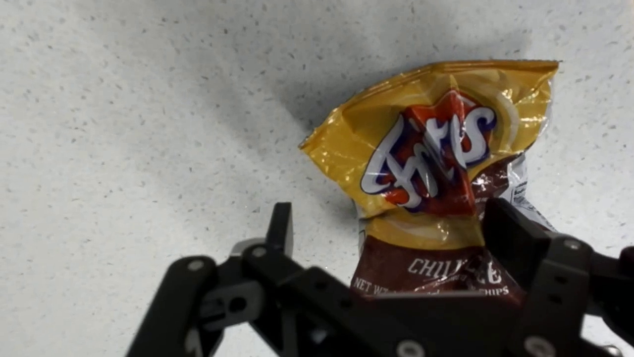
Prompt: the chip bag near <431, 174> vs the surface at <91, 64>, which is further away
Response: surface at <91, 64>

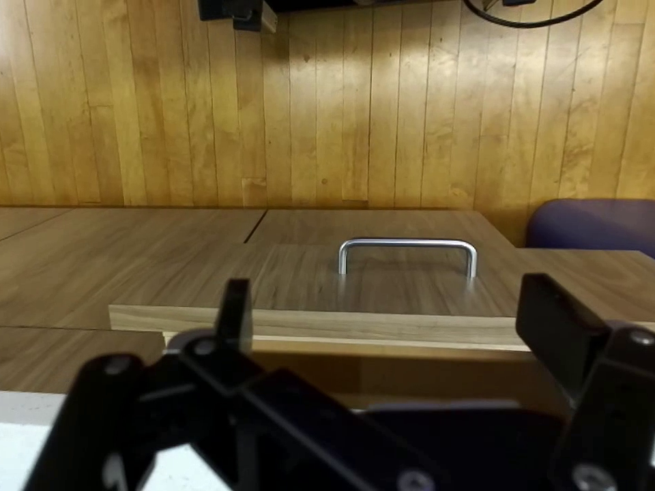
Prompt: the open wooden drawer near <396, 292> vs the surface at <359, 119>, which is further away
Response: surface at <359, 119>

